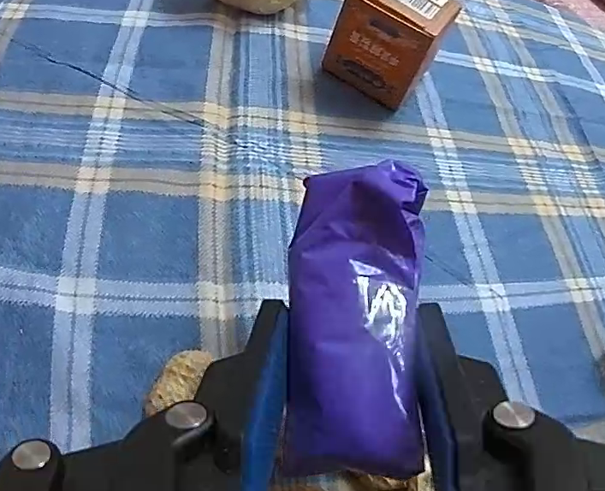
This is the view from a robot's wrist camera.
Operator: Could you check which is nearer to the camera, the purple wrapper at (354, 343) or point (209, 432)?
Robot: Point (209, 432) is nearer the lens.
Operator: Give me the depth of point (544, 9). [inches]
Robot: The depth is 14.2 in.
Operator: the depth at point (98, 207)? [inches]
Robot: Roughly 7.1 in.
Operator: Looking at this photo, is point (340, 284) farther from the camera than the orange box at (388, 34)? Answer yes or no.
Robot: No.
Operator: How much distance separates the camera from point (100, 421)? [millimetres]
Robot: Close to 142 mm.
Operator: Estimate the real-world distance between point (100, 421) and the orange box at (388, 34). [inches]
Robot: I'd say 7.4 in.
